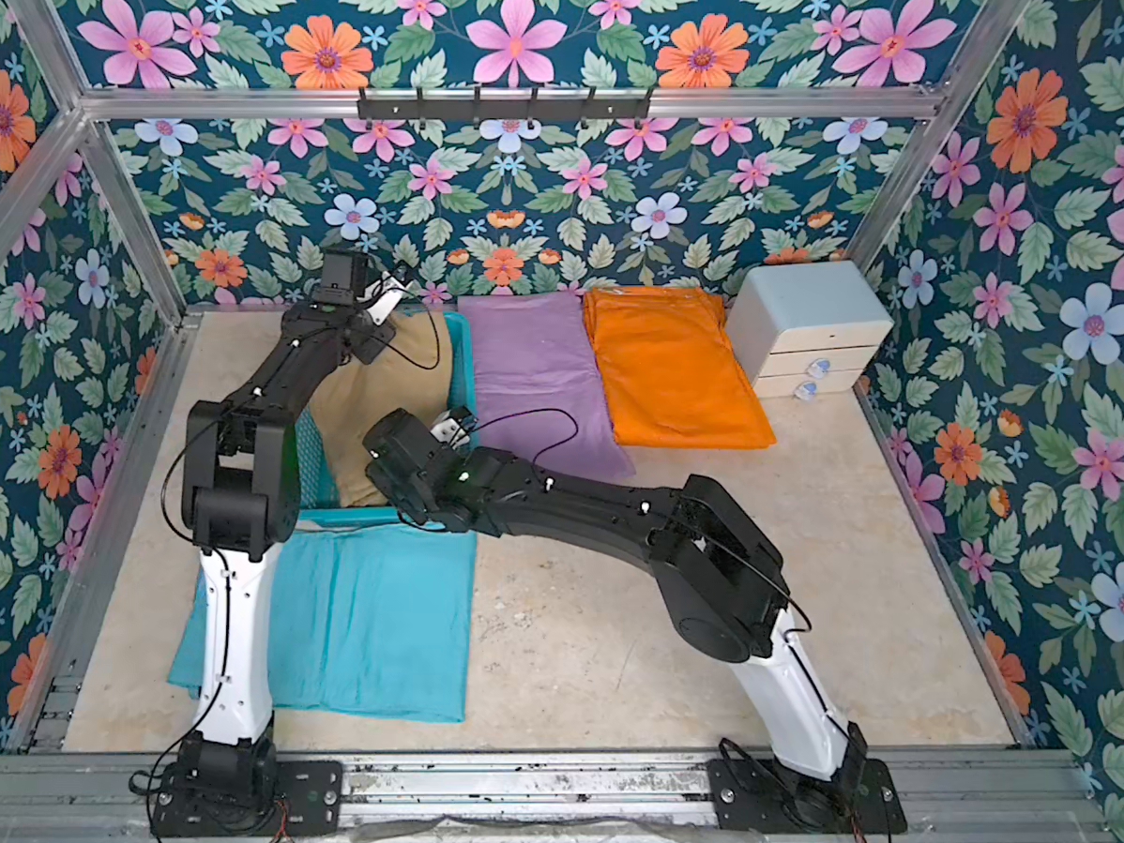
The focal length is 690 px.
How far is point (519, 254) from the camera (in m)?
1.186
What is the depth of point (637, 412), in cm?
104.7
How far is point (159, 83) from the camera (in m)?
0.944
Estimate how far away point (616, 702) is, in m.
0.822
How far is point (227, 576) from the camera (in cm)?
62.6
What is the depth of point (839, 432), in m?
1.067
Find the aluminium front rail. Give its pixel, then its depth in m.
(48, 823), 0.739 m
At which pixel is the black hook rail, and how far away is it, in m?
(477, 109), 0.940 m
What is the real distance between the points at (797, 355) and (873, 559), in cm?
29.9
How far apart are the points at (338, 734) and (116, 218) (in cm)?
82.4
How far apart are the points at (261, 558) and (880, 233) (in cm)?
105.3
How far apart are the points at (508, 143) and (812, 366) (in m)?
0.569
